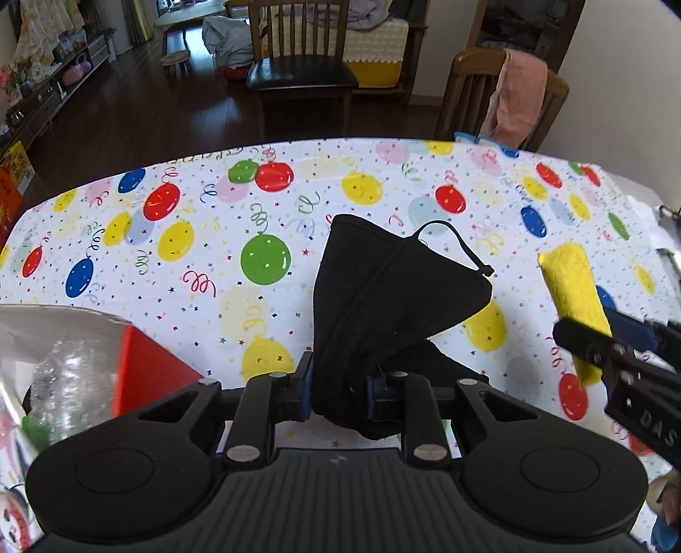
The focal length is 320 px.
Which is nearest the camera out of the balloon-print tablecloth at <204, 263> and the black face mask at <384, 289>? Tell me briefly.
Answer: That's the black face mask.
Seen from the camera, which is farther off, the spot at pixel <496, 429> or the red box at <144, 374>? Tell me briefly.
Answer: The red box at <144, 374> is further away.
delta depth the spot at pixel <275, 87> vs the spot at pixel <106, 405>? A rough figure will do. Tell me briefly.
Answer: That's about 89 centimetres.
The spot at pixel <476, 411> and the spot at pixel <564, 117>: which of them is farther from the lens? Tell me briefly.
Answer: The farther one is the spot at pixel <564, 117>.
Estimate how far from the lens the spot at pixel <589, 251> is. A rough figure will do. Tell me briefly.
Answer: 30 centimetres, roughly.
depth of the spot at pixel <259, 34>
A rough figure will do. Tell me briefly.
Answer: It's about 107 centimetres away.
